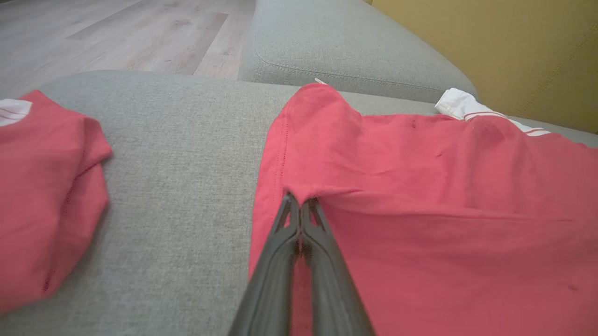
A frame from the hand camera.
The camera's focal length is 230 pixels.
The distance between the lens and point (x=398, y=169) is 17.6 centimeters.
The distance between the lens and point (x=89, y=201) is 11.8 centimeters.
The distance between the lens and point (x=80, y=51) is 102.6 centimeters.
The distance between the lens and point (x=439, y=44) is 71.6 centimeters.
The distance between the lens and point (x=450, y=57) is 67.1 centimeters.
